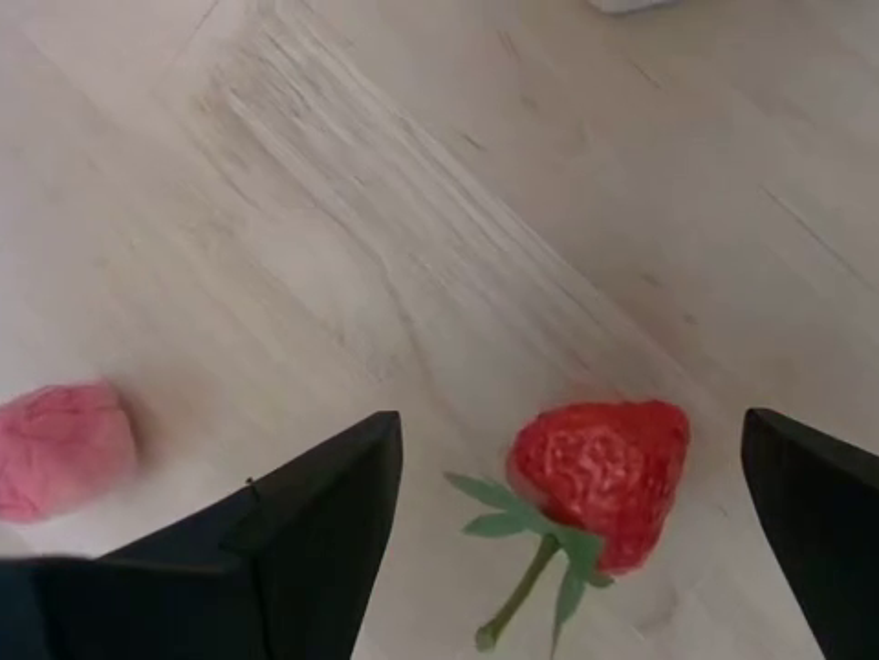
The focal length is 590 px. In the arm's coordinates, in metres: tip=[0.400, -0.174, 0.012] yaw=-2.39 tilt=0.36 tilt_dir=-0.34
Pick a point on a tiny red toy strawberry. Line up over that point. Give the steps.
Tiny red toy strawberry: at (603, 472)
Going straight down, the gripper lands at: (570, 434)
Error right in the picture ≈ 0.006 m
Error up in the picture ≈ -0.004 m
Picture right, in the arm's axes = (cos(yaw), sin(yaw)) = (cos(-2.39), sin(-2.39)) = (-0.731, -0.683)
Picture up, in the arm's axes = (-sin(yaw), cos(yaw)) = (0.683, -0.731)
Move = error right · picture right + error up · picture up = 0.006 · (-0.731, -0.683) + (-0.004) · (0.683, -0.731) = (-0.007, -0.001) m
Target = tip + move = (0.400, -0.174) + (-0.007, -0.001) = (0.393, -0.175) m
Length of the move = √((-0.007)² + (-0.001)²) = 0.007 m
Lined up already (within 0.02 m)? 0.007 < 0.02, so yes
